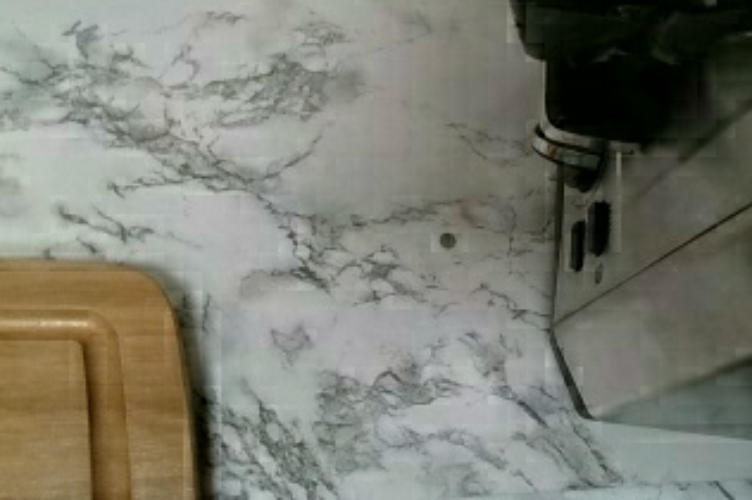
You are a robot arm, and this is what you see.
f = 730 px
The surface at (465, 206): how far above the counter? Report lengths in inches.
0.0 in.
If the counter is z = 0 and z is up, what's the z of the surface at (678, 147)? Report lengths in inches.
4.2 in.
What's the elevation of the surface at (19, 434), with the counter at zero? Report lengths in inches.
0.8 in.
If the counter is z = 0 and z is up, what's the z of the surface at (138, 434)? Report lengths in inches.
0.8 in.
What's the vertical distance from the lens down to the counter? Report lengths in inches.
9.7 in.
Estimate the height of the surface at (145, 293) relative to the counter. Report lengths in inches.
0.8 in.
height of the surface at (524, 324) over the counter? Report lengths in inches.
0.0 in.
